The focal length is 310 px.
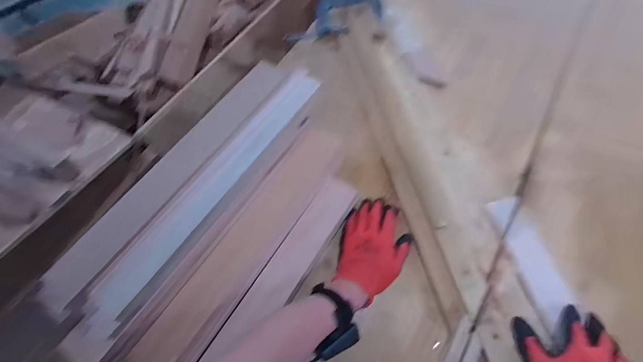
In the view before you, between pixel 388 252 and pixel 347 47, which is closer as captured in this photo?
pixel 388 252

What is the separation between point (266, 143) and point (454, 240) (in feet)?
1.111

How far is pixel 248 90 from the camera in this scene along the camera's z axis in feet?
1.628

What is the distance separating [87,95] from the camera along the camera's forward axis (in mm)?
1121

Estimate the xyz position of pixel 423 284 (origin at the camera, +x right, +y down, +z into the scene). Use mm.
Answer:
(168, 170, 506)

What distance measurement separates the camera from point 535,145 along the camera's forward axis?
62.7 centimetres

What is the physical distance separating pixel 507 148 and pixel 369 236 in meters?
0.360

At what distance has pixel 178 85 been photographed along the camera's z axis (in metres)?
1.054

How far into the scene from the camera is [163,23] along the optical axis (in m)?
1.103

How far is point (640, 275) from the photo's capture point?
47.2cm

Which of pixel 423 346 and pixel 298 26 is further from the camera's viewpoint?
pixel 298 26

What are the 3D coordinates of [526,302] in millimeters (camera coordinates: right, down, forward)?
(313, 186, 470)

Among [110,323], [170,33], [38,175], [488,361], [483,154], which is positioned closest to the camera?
[110,323]

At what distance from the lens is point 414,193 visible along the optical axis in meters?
0.561

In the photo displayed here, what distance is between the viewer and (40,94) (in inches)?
37.16

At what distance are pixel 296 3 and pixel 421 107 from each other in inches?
30.86

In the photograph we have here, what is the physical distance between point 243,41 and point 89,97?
620 mm

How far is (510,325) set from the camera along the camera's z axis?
0.452 m

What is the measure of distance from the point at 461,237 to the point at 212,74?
873 mm

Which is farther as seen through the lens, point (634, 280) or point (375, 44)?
point (375, 44)

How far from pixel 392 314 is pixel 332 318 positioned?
132mm

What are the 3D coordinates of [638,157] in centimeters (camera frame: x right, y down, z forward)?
(60.5, -4.4, 58.6)

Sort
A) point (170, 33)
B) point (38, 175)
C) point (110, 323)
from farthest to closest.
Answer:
point (170, 33), point (38, 175), point (110, 323)
